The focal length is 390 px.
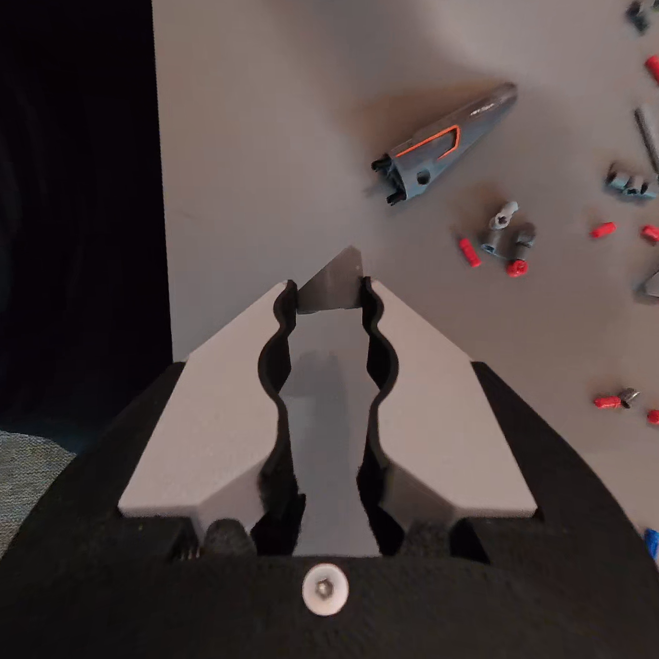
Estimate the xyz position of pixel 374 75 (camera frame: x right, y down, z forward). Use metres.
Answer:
(0.024, -0.135, 0.204)

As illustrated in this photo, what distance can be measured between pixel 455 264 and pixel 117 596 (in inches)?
7.46

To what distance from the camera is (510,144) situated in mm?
204

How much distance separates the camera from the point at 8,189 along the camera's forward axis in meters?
0.239

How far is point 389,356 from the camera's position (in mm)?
98

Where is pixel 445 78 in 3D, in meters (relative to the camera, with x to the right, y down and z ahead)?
(0.062, -0.134, 0.204)

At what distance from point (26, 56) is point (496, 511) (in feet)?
1.330

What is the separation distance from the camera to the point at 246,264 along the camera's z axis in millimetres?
199

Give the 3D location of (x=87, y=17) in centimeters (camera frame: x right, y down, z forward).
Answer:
(-21.1, -27.3, 33.5)

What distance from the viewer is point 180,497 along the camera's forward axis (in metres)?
0.065

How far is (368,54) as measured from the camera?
0.670ft

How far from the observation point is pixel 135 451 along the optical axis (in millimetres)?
72

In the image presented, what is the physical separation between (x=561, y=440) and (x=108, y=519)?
0.081 m

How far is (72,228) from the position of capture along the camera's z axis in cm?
29.6

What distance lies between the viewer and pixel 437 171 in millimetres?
194
